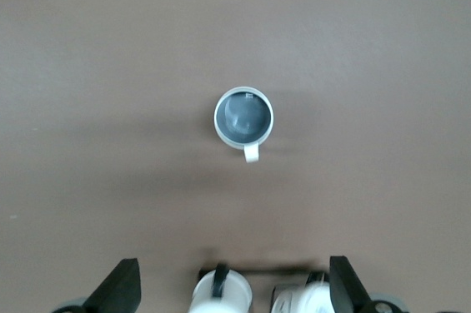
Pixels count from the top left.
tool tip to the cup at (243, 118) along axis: 38.0cm.
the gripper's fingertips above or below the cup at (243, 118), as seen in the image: Below.
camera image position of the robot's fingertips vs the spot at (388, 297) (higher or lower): Higher.
